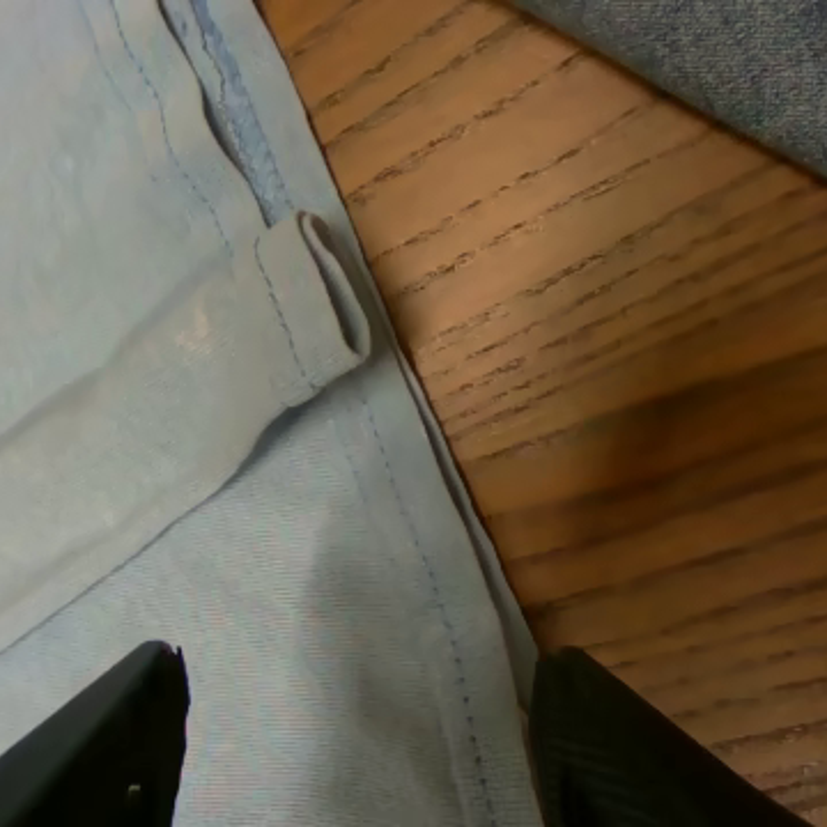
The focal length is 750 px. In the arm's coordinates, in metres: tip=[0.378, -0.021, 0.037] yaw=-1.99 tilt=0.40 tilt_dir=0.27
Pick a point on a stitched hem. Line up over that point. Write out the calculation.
Stitched hem: pixel (419, 573)
Where the gripper would land: (418, 571)
Error right in the image ≈ 0.000 m
Error up in the image ≈ 0.000 m
Image right, in the arm's axes = (cos(yaw), sin(yaw)) = (cos(-1.99), sin(-1.99)) = (-0.407, -0.913)
Image up, in the arm's axes = (-sin(yaw), cos(yaw)) = (0.913, -0.407)
Move = error right · image right + error up · image up = 0.000 · (-0.407, -0.913) + 0.000 · (0.913, -0.407) = (0.000, 0.000) m
New position = tip + move = (0.378, -0.021) + (0.000, 0.000) = (0.378, -0.021) m
Length of the move = √(0.000² + 0.000²) = 0.000 m
Lined up to begin with (within 0.02 m)? 0.000 < 0.02, so yes
